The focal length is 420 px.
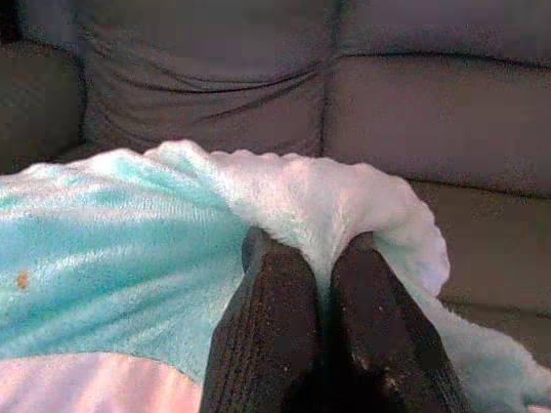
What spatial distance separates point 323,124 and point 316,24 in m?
0.198

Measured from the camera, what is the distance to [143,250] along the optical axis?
0.363 ft

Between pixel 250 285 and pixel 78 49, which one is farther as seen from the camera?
pixel 78 49

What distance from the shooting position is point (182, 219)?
11.2cm

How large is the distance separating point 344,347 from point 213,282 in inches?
2.20

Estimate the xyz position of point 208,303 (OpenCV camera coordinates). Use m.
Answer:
(-0.018, 0.026, 0.111)

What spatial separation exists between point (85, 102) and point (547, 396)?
0.951 m

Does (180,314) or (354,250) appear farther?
(180,314)

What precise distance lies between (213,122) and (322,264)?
0.781m

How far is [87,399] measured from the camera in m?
0.100

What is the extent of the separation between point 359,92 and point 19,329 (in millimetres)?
817

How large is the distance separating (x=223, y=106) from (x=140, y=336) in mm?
753

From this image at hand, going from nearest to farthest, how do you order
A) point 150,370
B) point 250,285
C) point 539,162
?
1. point 250,285
2. point 150,370
3. point 539,162

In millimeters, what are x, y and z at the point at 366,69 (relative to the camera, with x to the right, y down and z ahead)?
(186, -281, 838)

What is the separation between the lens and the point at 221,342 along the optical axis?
6.5 cm

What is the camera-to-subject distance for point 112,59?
2.653 feet

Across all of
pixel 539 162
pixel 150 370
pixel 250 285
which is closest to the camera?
pixel 250 285

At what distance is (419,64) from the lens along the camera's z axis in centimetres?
82.6

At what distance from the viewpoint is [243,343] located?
0.062m

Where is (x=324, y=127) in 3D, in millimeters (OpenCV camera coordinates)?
(103, -167, 872)

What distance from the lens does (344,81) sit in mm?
849

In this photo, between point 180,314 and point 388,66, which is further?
point 388,66

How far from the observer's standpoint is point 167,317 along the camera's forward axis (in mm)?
110
